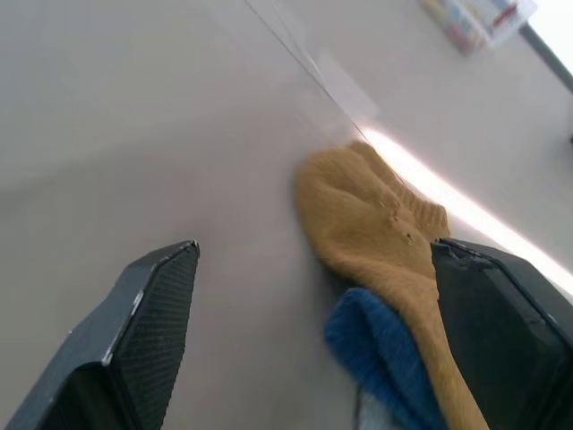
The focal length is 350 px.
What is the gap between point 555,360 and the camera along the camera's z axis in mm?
55

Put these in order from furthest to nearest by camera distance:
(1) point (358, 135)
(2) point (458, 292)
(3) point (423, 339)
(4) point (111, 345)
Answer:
(1) point (358, 135)
(3) point (423, 339)
(2) point (458, 292)
(4) point (111, 345)

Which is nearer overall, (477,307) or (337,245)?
(477,307)

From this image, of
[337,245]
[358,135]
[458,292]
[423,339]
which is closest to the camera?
[458,292]

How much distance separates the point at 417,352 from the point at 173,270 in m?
0.09

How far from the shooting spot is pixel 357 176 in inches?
7.31

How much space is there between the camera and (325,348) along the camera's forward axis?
14.9cm

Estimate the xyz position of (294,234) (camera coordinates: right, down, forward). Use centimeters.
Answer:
(0.6, 0.9, 17.1)

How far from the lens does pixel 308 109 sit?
22.4 centimetres

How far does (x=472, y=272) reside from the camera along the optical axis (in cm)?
7.7

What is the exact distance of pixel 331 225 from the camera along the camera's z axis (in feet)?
0.57

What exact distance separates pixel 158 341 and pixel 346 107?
213mm

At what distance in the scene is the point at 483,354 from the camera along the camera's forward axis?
2.84 inches

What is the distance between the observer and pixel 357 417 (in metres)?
0.14

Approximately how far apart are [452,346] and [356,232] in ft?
0.30

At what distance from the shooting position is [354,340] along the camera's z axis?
0.13 metres

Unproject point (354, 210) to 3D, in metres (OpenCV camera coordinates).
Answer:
(0.037, -0.002, 0.178)

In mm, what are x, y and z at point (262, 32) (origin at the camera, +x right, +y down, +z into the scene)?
(-13, -122, 236)

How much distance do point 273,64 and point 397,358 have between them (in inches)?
7.28

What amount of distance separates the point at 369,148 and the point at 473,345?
0.15 m

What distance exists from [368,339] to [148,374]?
88mm

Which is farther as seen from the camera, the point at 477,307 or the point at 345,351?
the point at 345,351

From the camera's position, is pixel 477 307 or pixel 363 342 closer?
pixel 477 307
